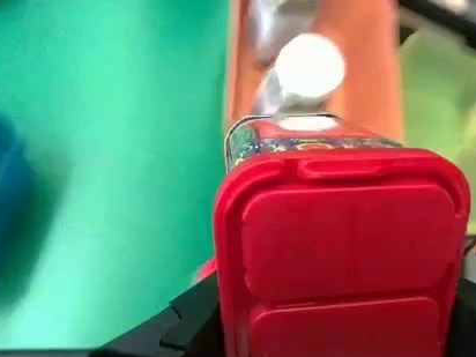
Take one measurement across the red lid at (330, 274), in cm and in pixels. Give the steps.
Actual size ~ 4.8 cm
Edge pixels: (215, 264), (457, 286)
Size in the image = sqrt((457 - 215)**2 + (286 - 264)**2) = 243 px
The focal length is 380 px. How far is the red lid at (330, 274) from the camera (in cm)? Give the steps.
Distance from the camera = focal length * actual size / size in the image = 380 * 4.8 / 243 = 7.5 cm
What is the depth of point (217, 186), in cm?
33.5
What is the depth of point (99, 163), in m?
0.306
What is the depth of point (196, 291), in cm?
8.1
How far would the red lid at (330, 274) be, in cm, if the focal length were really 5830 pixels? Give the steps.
Distance from the camera = focal length * actual size / size in the image = 5830 * 4.8 / 243 = 115.2 cm
